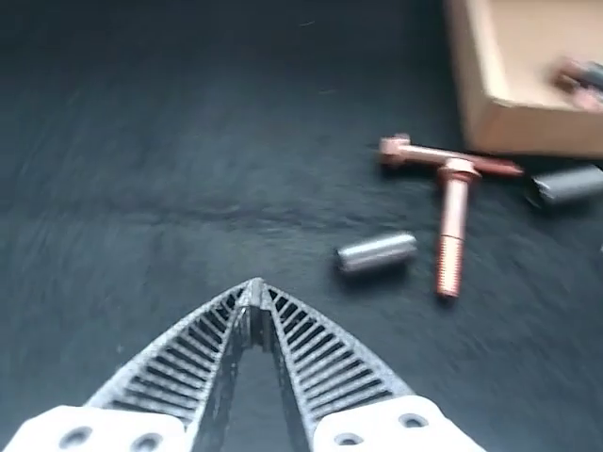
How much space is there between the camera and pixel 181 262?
21.0cm

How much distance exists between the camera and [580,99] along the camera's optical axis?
245 mm

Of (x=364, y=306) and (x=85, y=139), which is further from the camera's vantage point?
(x=85, y=139)

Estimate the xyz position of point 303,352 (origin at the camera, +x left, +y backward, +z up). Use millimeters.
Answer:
(0, -95, -28)

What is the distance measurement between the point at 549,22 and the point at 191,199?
0.860ft

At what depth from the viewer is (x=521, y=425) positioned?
0.17 m

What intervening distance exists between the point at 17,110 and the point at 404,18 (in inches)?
10.12

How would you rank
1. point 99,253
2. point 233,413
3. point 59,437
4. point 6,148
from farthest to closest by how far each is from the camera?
point 6,148, point 99,253, point 233,413, point 59,437

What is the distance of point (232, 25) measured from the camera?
0.29 metres

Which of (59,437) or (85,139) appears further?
(85,139)

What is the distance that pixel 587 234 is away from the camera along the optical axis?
216 mm

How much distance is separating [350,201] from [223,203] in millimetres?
67

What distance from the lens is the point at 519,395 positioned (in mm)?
180

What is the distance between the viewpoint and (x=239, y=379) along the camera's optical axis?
7.21 inches

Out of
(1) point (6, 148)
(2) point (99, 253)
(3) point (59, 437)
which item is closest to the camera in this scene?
(3) point (59, 437)

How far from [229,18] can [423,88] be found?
5.64 inches

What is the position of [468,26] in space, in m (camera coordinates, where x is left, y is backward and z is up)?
(-0.098, -0.252, 0.118)

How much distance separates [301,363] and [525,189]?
18.7cm

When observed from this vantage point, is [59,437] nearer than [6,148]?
Yes

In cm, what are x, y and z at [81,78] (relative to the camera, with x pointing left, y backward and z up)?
(14.0, -27.1, 9.3)

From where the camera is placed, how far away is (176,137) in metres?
0.25

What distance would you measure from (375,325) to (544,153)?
14.1 cm

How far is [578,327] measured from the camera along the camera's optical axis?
0.19 meters
